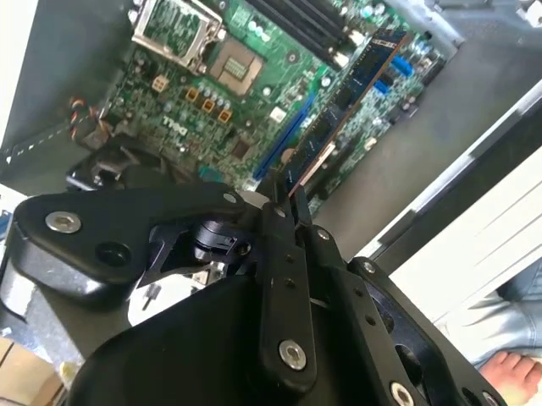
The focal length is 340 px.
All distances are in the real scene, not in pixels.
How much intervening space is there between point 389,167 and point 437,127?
53 millimetres

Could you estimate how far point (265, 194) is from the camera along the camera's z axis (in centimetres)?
14.1

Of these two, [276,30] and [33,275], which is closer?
[33,275]

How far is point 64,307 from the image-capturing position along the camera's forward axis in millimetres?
64

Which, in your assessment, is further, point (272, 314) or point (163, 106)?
point (163, 106)

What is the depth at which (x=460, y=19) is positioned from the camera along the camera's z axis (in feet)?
0.86

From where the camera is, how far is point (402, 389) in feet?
0.21

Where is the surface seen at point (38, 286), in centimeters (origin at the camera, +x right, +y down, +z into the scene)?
(-4.6, 1.7, 6.5)

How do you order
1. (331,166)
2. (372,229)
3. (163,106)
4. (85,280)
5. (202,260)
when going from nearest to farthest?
1. (85,280)
2. (202,260)
3. (372,229)
4. (163,106)
5. (331,166)

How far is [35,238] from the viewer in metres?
0.06

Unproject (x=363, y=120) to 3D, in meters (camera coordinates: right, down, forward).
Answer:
(0.094, -0.083, 0.337)

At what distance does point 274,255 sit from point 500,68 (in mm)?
250

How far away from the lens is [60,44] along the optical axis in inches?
8.16

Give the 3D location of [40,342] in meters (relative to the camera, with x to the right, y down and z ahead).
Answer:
(-0.047, 0.028, 0.067)

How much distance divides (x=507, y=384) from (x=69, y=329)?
94.8 centimetres

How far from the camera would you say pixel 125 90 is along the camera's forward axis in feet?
1.08

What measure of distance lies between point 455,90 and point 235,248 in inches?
10.17

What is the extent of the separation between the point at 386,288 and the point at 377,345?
0.04 m

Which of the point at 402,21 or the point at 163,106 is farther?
the point at 163,106

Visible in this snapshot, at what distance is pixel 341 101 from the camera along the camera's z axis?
0.464 ft

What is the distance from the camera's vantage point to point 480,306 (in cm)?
76.9

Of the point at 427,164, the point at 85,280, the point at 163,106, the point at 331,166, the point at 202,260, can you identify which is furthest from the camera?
the point at 331,166
